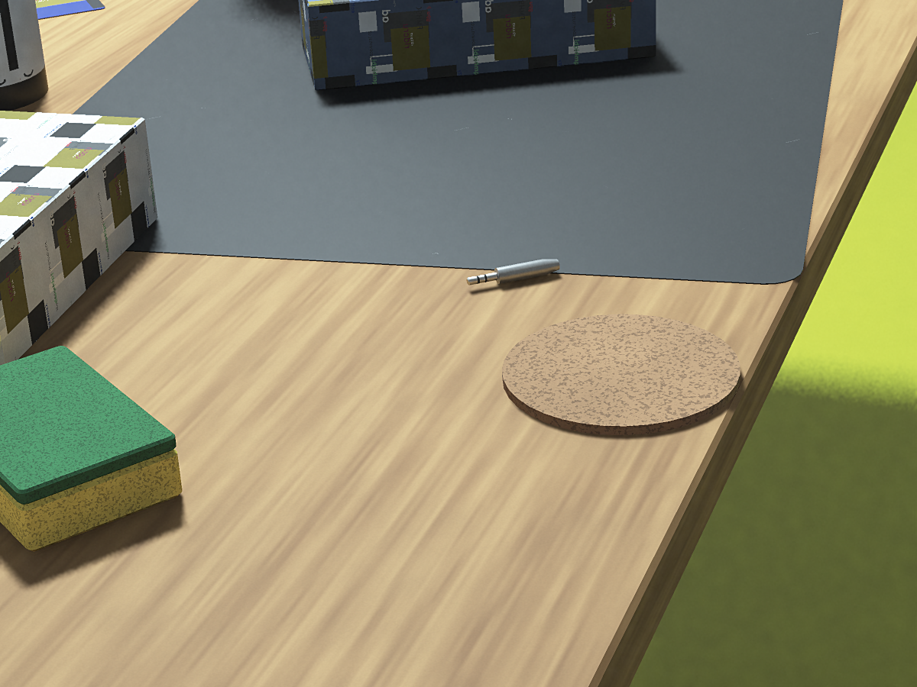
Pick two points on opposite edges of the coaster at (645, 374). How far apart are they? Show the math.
Real size ≈ 9.5 cm
Endpoints: (502, 374), (740, 374)
Size in the image = 740 - 502 = 238 px
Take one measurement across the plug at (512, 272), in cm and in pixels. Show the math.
Real size ≈ 4.3 cm
Endpoints: (467, 281), (558, 264)
Size in the image = sqrt((558 - 467)^2 + (281 - 264)^2) = 93 px
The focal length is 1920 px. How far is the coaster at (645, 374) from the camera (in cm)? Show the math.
Distance = focal length * real size / size in the image = 1920 * 9.5 / 238 = 76.6 cm
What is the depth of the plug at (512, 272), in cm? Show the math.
Distance = focal length * real size / size in the image = 1920 * 4.3 / 93 = 88.8 cm
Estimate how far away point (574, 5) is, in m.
1.095
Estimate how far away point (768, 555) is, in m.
1.869
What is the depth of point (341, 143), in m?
1.018
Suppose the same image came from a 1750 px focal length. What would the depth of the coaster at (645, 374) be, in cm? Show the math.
Distance = focal length * real size / size in the image = 1750 * 9.5 / 238 = 69.9 cm
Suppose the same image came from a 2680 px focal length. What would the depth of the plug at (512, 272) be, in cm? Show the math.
Distance = focal length * real size / size in the image = 2680 * 4.3 / 93 = 123.9 cm
